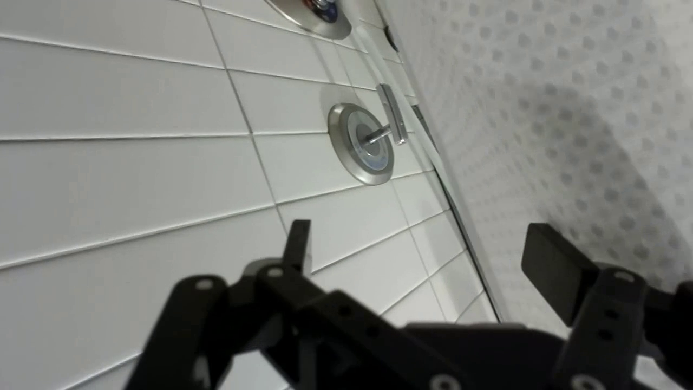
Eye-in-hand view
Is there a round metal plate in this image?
Yes.

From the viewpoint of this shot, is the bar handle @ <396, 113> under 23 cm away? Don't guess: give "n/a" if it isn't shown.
No.

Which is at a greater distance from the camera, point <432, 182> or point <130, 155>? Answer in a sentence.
In this photo, of point <432, 182> and point <130, 155>, the more distant one is point <432, 182>.

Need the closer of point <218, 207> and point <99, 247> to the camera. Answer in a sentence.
Of the two, point <218, 207> and point <99, 247>, the one nearest the camera is point <99, 247>.

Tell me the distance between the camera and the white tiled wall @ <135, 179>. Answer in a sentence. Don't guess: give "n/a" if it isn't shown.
Along the camera's viewing axis, the white tiled wall @ <135, 179> is 27.8 cm out.

